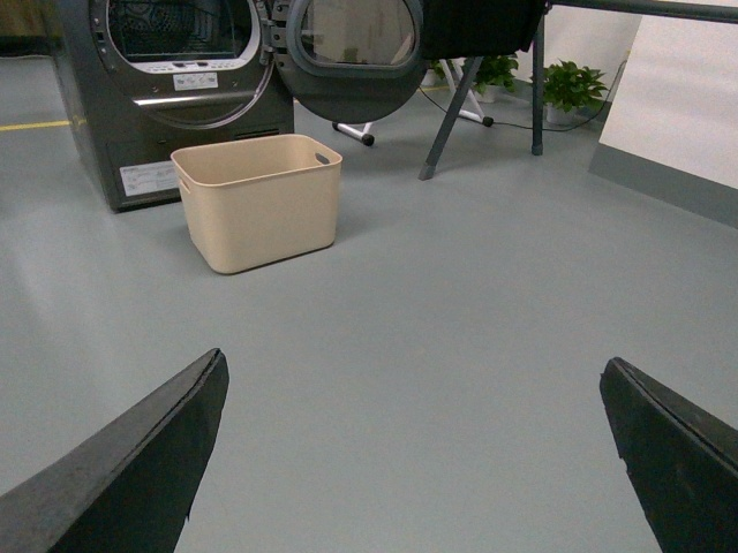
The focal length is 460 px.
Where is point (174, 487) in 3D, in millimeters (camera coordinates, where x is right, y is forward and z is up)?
(-34, 80, -36)

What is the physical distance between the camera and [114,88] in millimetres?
1158

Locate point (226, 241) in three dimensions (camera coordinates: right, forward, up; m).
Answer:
(-0.333, 1.076, 0.099)

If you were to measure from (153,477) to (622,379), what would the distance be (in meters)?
0.089

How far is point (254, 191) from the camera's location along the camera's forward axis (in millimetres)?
1051

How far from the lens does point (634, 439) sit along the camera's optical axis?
0.087m

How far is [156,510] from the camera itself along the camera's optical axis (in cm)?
7.5

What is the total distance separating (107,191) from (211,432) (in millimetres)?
1387

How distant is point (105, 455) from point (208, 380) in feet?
0.079

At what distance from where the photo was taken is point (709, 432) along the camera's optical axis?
0.245 ft

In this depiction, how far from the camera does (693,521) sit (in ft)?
0.246

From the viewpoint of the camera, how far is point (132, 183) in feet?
4.213

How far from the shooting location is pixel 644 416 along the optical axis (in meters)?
0.086

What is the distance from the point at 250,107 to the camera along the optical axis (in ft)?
4.468

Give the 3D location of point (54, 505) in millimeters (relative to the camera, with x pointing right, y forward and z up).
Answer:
(-40, 58, -28)
